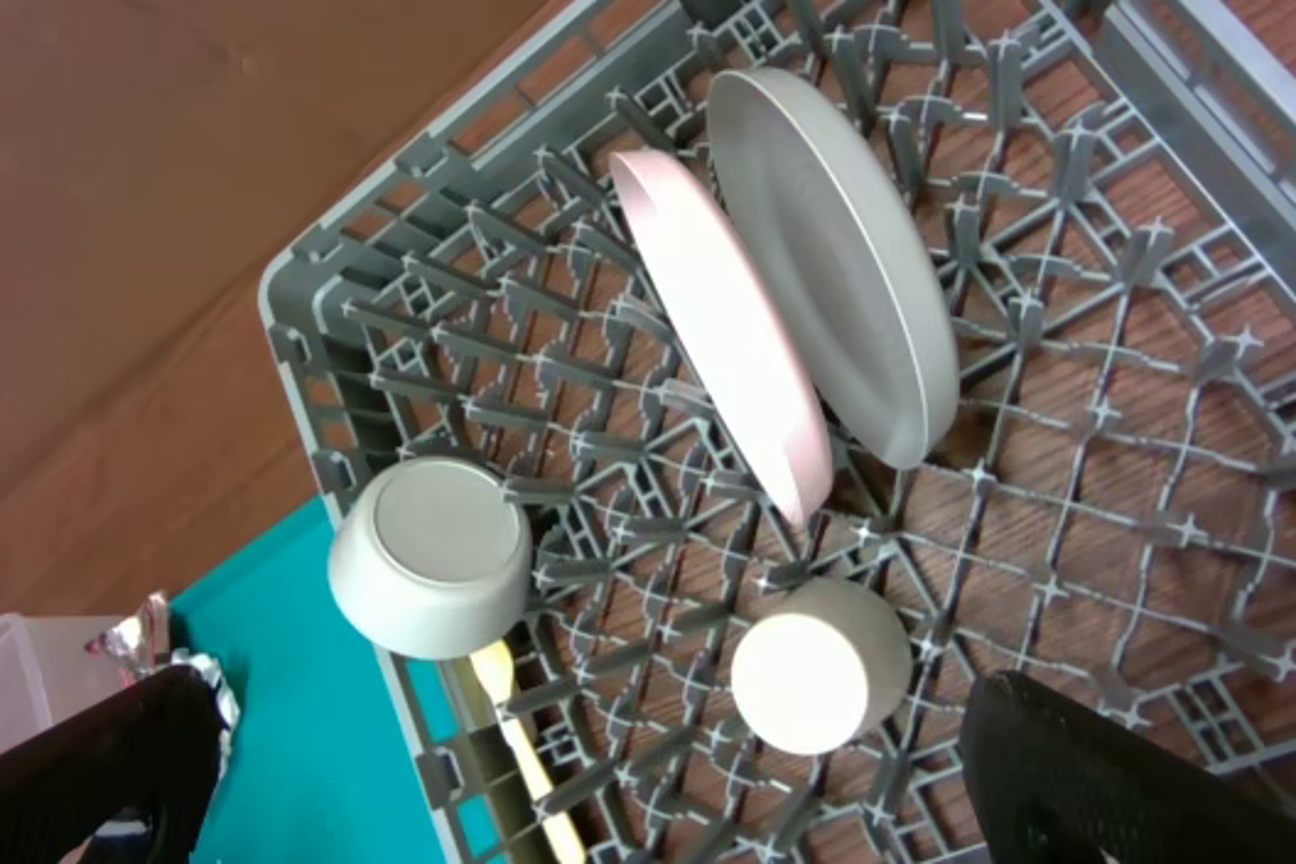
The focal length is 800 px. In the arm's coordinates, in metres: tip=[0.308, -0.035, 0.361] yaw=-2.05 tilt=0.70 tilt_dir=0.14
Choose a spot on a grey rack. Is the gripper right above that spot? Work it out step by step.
Grey rack: at (1145, 470)
Spot straight below the gripper: (890, 562)
Gap right in the picture ≈ 0.114 m
Gap up in the picture ≈ 0.046 m
Picture right, in the arm's axes = (cos(yaw), sin(yaw)) = (cos(-2.05), sin(-2.05)) = (-0.461, -0.887)
Picture up, in the arm's axes = (-sin(yaw), cos(yaw)) = (0.887, -0.461)
Move = gap right × picture right + gap up × picture up = 0.114 × (-0.461, -0.887) + 0.046 × (0.887, -0.461) = (-0.012, -0.122) m
Goal = tip + move = (0.308, -0.035) + (-0.012, -0.122) = (0.296, -0.157) m
Distance to move = √((-0.012)² + (-0.122)²) = 0.123 m
Lined up (within 0.02 m)? 0.123 ≥ 0.02, so no
